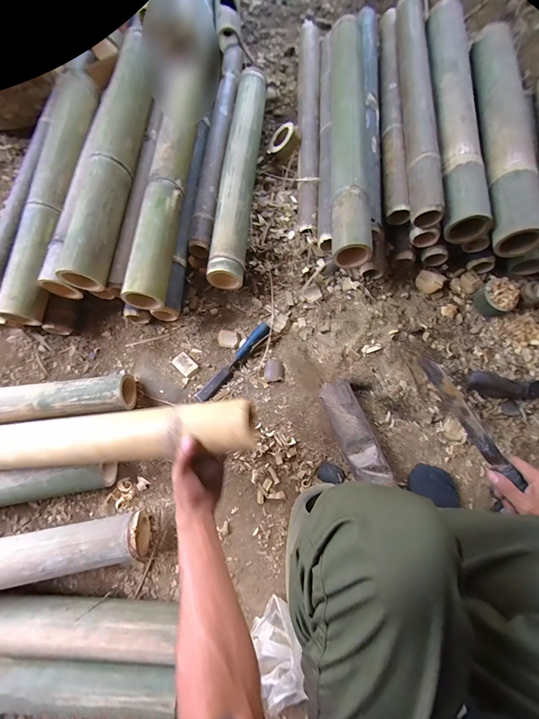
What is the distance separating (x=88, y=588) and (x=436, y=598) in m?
0.651

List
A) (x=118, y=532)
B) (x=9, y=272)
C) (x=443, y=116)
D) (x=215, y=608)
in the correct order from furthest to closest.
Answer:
(x=443, y=116) > (x=9, y=272) > (x=118, y=532) > (x=215, y=608)

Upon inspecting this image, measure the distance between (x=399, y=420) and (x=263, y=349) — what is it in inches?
13.20

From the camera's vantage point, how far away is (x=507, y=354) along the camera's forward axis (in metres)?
0.637

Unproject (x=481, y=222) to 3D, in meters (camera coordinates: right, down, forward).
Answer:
(0.418, -0.268, 0.559)

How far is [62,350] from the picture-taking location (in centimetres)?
65.9

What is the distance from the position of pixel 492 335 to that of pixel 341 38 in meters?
0.747

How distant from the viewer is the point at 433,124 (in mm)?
580

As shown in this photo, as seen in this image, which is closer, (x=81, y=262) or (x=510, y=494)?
(x=510, y=494)

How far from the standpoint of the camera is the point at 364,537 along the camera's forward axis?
0.680 feet

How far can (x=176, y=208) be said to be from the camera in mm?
607

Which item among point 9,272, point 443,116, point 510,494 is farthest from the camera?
point 443,116

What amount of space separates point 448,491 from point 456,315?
382mm

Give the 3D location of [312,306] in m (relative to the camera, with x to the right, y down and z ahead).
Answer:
(0.100, -0.122, 0.663)

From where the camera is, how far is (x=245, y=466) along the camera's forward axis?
595 mm

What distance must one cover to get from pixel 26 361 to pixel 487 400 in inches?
39.88

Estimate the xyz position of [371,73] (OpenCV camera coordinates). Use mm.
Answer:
(242, -679, 679)

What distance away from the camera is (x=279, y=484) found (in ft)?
1.924

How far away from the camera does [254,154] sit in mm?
667

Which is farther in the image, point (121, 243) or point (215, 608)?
point (121, 243)

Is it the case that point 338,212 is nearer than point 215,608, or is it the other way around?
point 215,608

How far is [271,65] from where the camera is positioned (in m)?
0.836

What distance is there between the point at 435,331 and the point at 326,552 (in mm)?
585
